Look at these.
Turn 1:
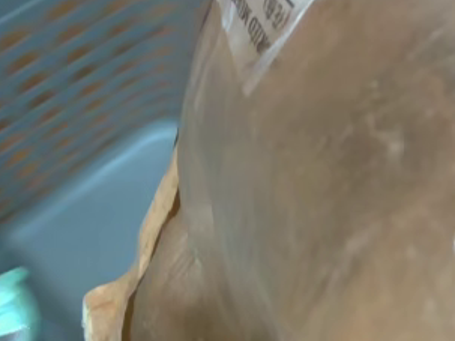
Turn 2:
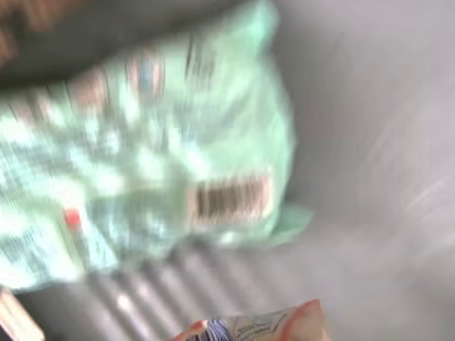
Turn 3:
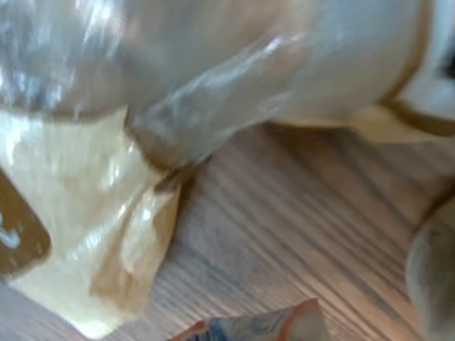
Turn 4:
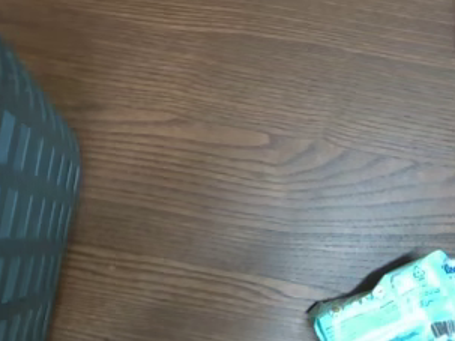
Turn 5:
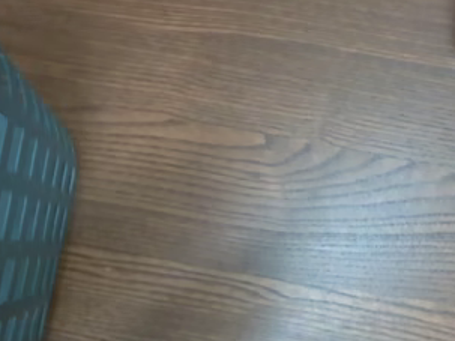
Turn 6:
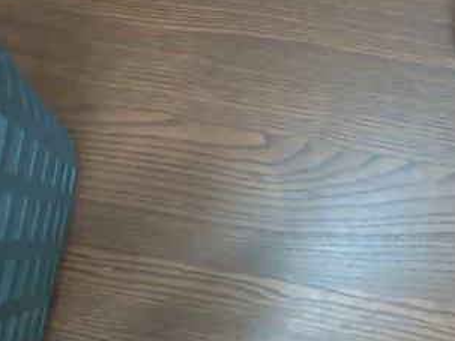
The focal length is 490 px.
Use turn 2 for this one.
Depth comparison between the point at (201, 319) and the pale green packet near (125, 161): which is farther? the point at (201, 319)
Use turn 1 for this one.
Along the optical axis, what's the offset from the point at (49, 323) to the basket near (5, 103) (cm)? -9.9 centimeters
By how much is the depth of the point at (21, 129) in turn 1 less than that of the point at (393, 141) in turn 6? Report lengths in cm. 5.9 centimeters
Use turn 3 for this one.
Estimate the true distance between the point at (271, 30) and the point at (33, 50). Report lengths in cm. 6.5 centimeters
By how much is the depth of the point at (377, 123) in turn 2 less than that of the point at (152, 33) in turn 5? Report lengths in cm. 27.7 centimeters
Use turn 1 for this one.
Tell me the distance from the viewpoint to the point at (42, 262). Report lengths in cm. 44.5 centimeters
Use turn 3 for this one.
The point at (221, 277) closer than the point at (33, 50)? no
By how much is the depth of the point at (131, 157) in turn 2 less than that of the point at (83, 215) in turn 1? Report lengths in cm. 30.0 centimeters
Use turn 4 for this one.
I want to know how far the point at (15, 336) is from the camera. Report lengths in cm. 31.1 centimeters
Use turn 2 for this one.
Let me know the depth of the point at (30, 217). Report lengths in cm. 16.8 centimeters
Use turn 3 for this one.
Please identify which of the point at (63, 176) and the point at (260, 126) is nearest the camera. the point at (63, 176)
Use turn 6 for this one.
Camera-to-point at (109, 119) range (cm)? 43.6 centimeters
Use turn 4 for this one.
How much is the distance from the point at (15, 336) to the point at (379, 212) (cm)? 29.4 centimeters
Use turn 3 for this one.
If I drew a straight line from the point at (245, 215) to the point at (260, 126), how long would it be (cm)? 3.5 centimeters
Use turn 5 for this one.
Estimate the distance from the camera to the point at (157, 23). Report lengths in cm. 45.1 centimeters
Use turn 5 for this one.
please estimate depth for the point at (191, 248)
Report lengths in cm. 41.5 centimeters
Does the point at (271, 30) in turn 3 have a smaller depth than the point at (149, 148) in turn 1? yes
